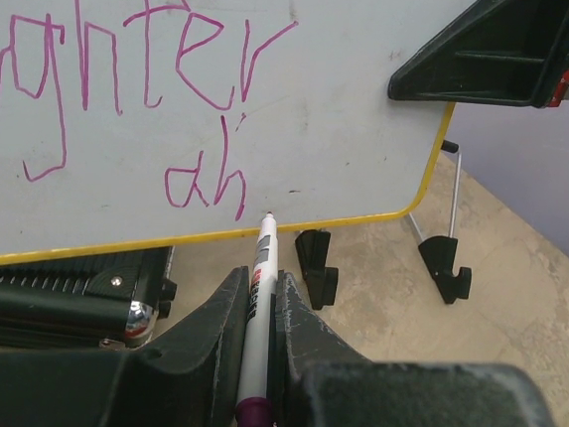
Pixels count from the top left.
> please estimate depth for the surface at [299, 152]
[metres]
The camera is 0.210m from the surface at [299, 152].
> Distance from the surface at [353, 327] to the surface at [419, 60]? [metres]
It's about 0.218m.
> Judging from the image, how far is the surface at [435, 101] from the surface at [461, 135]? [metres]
Approximately 0.429m.
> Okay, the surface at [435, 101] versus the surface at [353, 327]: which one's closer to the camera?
The nearer one is the surface at [435, 101].
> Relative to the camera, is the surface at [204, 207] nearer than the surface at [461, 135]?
Yep
